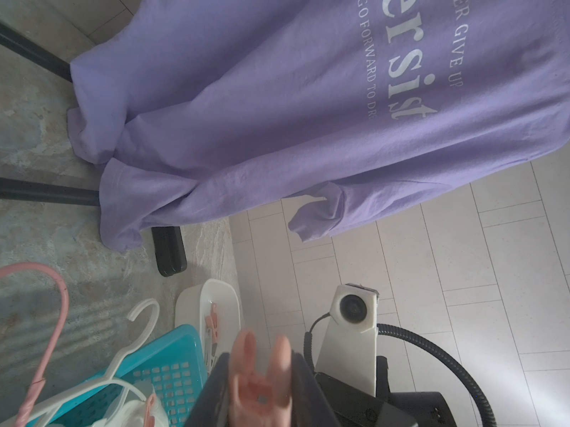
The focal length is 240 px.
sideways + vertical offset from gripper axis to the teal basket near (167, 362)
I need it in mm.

left by 123 millimetres and down by 206 millimetres

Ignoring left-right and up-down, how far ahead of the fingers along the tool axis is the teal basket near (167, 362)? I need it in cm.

14.1 centimetres

